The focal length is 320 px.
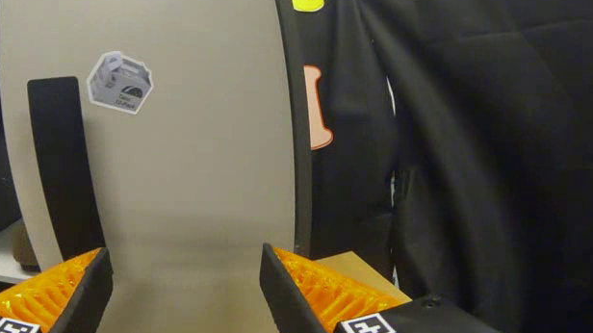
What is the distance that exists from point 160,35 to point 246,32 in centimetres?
7.9

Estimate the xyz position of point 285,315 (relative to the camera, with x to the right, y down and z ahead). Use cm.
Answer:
(0.1, 6.9, 11.4)

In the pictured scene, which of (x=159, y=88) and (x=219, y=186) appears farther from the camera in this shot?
(x=219, y=186)

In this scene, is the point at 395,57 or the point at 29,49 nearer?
the point at 29,49

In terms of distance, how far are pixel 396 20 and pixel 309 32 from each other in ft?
1.062

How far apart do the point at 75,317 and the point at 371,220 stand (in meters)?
1.109

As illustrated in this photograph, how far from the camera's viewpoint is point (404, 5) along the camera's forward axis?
2.823ft

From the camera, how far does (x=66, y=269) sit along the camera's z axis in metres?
0.101

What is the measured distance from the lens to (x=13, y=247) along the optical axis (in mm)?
252

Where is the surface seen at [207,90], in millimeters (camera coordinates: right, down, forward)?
(-74, -73, 246)

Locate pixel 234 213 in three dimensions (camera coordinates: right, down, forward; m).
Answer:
(-0.057, 0.051, 0.287)

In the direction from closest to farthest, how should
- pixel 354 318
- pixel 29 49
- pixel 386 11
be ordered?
pixel 354 318 → pixel 29 49 → pixel 386 11

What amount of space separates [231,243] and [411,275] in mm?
930

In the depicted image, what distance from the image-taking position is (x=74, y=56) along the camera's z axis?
18.5 centimetres

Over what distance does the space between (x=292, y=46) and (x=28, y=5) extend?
0.254 meters

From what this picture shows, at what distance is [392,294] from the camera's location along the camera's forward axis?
724 millimetres

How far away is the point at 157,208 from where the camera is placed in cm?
25.1

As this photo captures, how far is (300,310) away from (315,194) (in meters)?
0.981

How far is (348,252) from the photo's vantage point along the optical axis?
1.008 m

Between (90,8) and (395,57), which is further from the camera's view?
(395,57)

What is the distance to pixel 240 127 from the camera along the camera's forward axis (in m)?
0.267

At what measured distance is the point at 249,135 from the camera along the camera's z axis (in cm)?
27.4

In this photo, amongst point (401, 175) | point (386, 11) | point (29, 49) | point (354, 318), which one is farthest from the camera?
point (401, 175)
